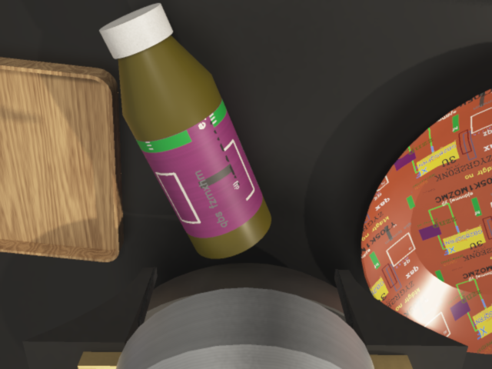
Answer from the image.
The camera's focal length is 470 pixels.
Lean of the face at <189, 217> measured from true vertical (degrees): 61
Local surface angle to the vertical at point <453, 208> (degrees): 90
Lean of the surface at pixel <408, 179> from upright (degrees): 59
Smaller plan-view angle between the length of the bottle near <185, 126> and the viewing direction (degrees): 24
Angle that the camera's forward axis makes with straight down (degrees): 31
